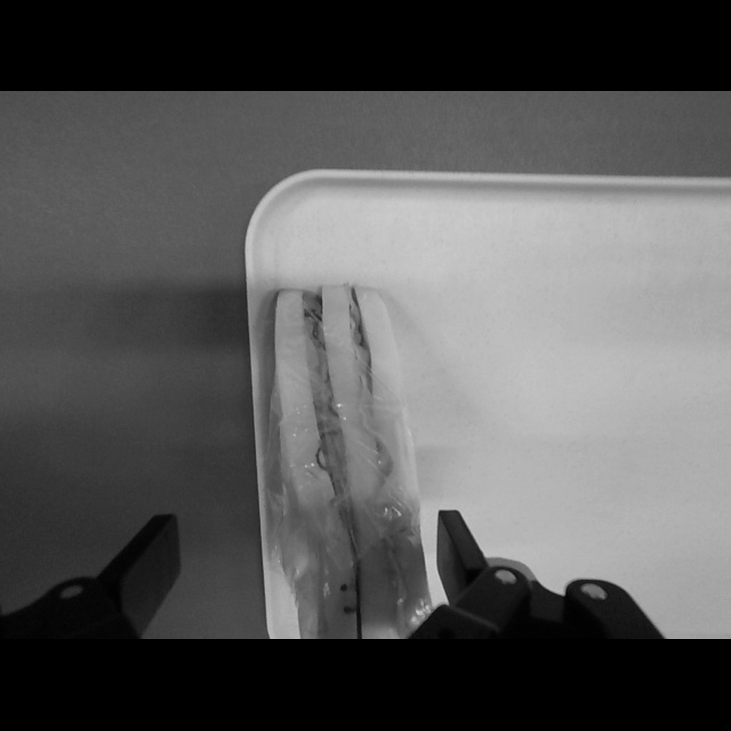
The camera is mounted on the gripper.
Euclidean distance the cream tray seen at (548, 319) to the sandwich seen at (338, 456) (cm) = 12.5
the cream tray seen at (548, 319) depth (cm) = 21.2
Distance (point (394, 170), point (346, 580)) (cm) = 16.6
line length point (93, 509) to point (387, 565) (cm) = 18.0
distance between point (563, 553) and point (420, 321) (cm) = 15.4
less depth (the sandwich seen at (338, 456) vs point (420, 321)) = sandwich seen at (338, 456)
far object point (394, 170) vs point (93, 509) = point (93, 509)
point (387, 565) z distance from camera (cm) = 14.6
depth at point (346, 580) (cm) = 14.4
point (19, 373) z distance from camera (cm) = 21.8
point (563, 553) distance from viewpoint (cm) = 24.5
